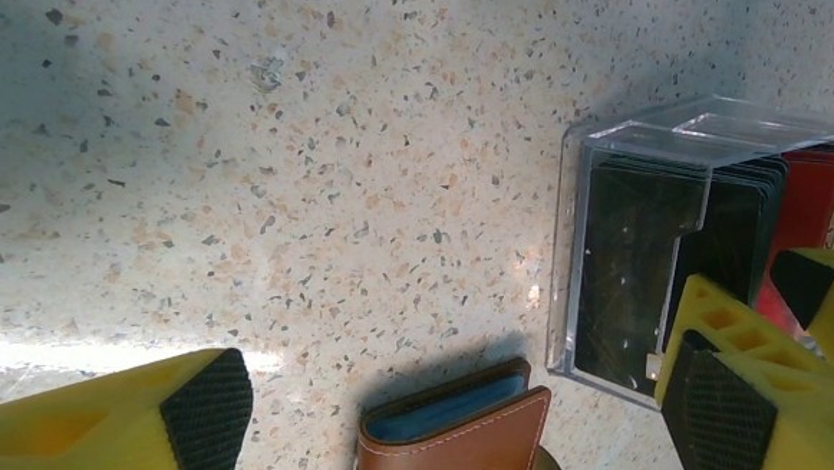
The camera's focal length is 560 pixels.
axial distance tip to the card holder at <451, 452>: 5.1 cm
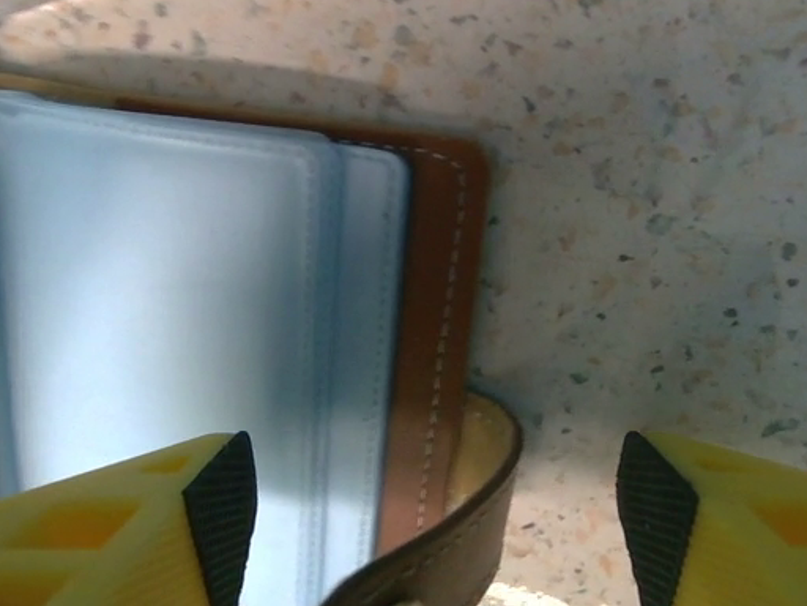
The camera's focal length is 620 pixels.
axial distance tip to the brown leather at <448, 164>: 1.8 cm
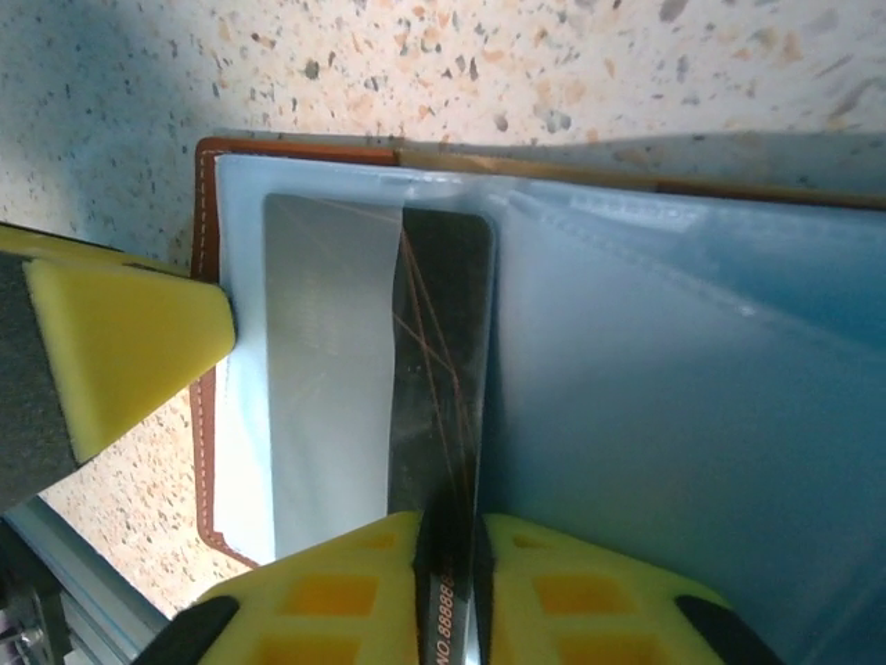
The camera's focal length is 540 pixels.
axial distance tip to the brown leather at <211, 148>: 5.5 cm
